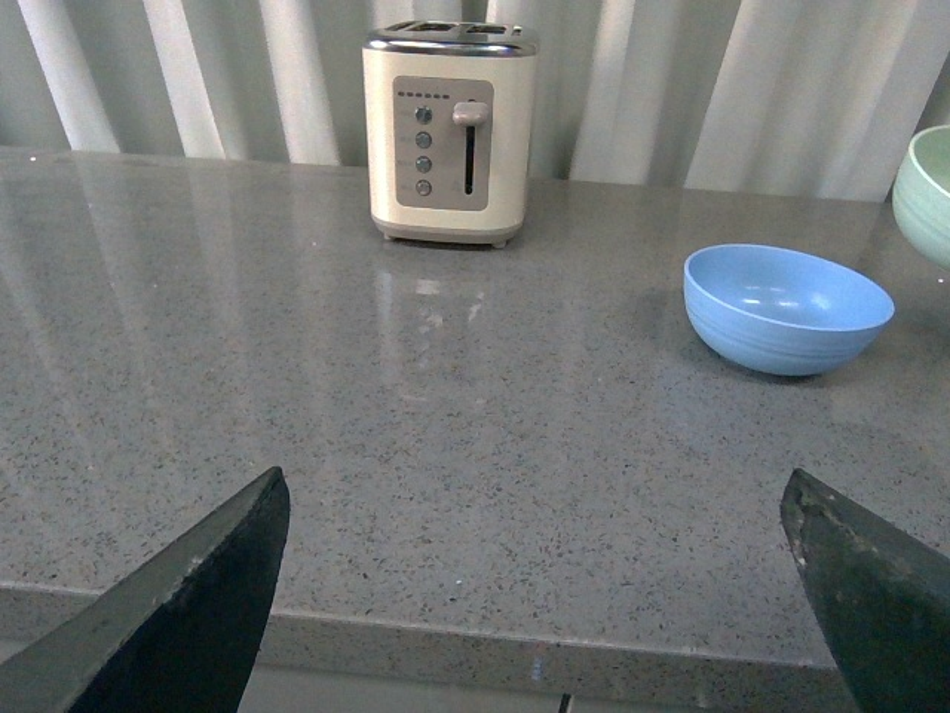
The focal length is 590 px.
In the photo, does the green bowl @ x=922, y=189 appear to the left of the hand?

No

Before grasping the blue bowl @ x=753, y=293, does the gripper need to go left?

No

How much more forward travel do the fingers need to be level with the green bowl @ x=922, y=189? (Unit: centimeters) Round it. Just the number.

29

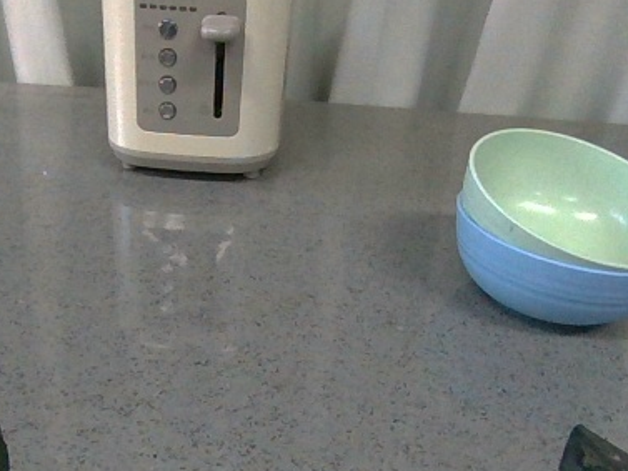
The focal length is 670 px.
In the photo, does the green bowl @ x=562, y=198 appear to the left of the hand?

No

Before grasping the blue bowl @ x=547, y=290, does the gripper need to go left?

No

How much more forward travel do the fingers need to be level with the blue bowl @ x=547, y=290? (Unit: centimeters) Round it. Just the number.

25

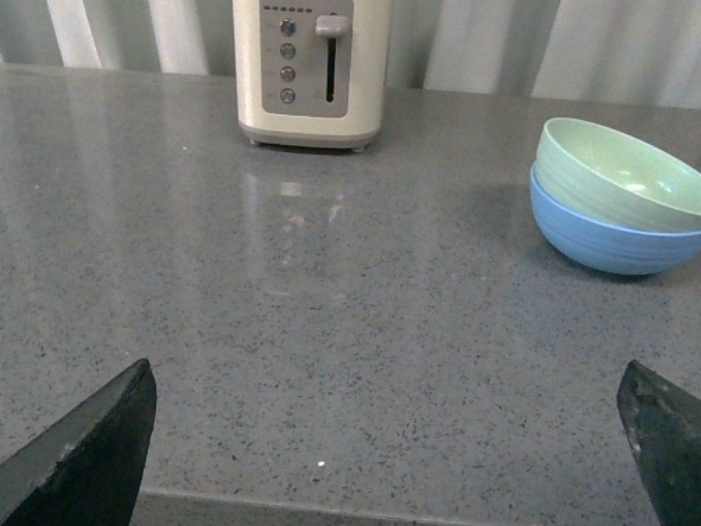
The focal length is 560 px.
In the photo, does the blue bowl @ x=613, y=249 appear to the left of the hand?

No

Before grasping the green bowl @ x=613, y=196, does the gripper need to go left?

No

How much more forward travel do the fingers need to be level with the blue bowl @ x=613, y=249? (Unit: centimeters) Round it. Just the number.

24

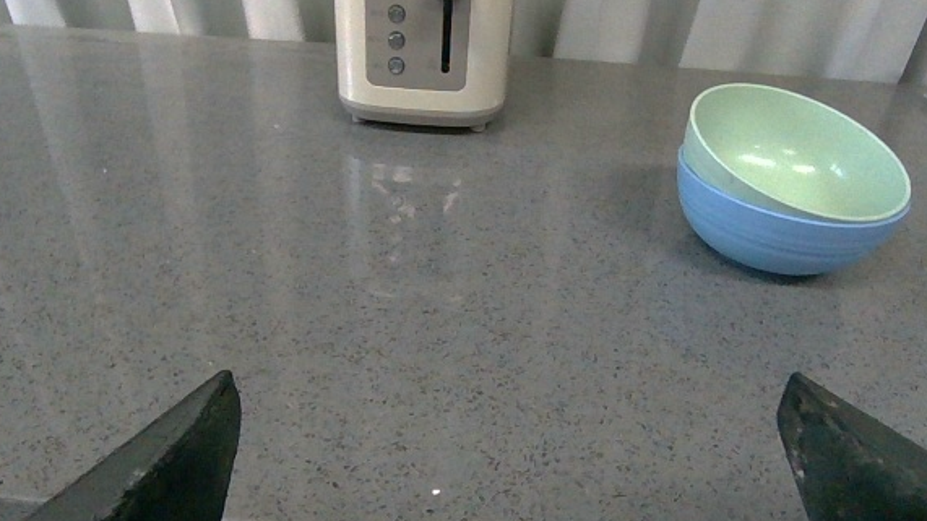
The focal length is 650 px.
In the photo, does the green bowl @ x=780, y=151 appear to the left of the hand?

No

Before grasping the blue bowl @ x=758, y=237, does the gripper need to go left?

No

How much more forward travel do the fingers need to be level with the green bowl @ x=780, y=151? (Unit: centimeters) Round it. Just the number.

35

